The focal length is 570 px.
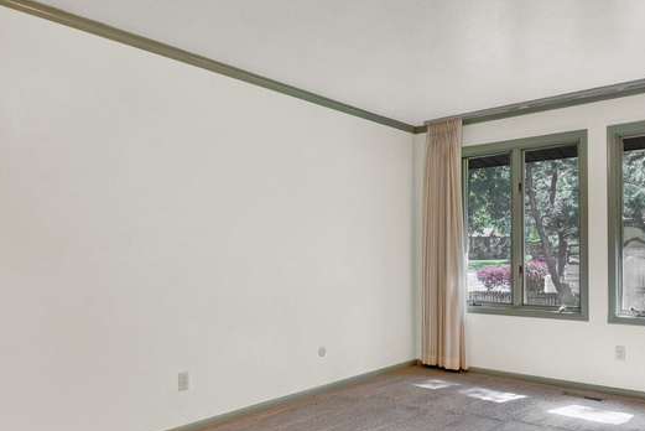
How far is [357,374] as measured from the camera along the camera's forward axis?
5182 mm

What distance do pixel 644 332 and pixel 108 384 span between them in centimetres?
401

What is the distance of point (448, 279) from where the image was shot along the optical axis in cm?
551

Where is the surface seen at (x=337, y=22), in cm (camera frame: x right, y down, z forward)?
(11, -114, 352)

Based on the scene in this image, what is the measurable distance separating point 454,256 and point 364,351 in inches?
50.4

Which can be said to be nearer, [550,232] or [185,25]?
[185,25]

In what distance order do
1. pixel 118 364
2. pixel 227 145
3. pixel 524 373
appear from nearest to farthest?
pixel 118 364
pixel 227 145
pixel 524 373

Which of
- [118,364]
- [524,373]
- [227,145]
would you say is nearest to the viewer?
[118,364]

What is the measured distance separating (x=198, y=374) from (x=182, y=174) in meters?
1.37

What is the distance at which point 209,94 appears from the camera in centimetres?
422

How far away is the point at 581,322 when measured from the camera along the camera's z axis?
472 cm

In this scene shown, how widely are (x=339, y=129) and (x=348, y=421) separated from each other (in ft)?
8.45

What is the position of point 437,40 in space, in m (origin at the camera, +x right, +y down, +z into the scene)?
(0.76, -1.12, 3.72)

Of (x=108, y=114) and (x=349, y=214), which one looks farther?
(x=349, y=214)

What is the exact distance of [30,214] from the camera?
10.8ft

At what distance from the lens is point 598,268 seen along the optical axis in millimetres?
4639

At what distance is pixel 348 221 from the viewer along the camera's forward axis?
206 inches

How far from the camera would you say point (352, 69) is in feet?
14.2

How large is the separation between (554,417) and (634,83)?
2746 millimetres

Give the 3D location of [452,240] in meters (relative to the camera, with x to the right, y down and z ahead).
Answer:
(1.31, 0.26, 5.53)

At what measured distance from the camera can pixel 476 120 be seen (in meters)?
5.61

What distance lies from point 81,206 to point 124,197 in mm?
273

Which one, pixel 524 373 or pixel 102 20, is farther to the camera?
pixel 524 373
